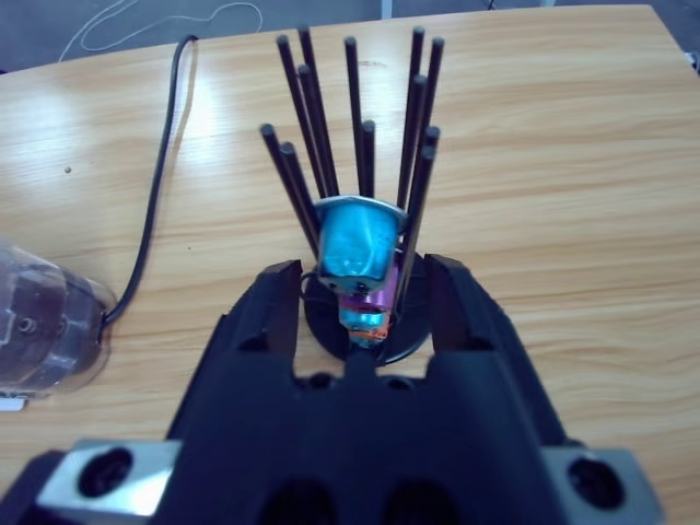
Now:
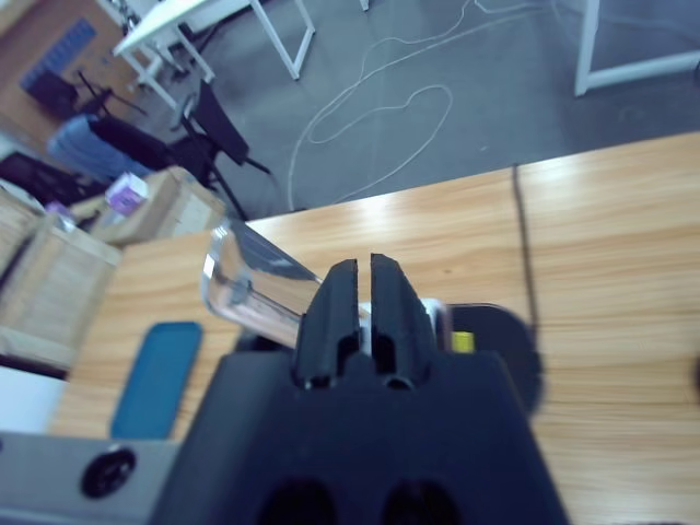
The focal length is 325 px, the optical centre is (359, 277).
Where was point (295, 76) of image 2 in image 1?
out of view
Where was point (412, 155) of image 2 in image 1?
hidden
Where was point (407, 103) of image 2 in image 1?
[211, 18]
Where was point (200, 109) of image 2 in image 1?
out of view
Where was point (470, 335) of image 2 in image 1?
out of view
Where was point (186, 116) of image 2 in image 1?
out of view
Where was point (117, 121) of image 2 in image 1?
out of view
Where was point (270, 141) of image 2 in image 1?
[29, 43]
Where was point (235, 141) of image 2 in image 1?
out of view
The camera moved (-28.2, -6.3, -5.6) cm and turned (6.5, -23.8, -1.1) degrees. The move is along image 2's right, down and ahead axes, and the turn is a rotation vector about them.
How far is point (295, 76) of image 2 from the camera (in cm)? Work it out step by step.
In image 1: out of view, so can't triangulate
Estimated depth ≈ 277.5 cm
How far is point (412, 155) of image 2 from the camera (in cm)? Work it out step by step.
In image 1: hidden, so can't triangulate
Estimated depth ≈ 178.6 cm
